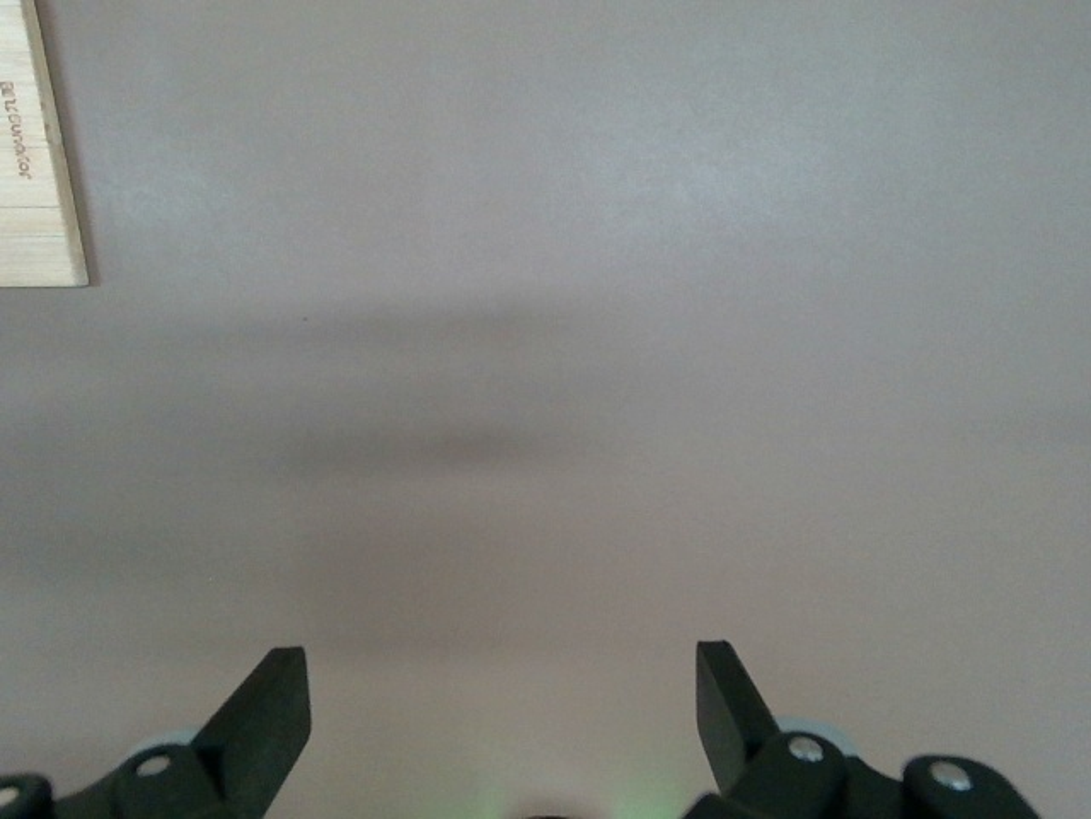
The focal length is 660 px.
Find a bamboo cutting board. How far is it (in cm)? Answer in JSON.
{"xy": [40, 229], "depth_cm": 53.8}
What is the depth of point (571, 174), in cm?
51.8
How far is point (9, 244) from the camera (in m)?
0.543
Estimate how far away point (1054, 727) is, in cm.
61.9
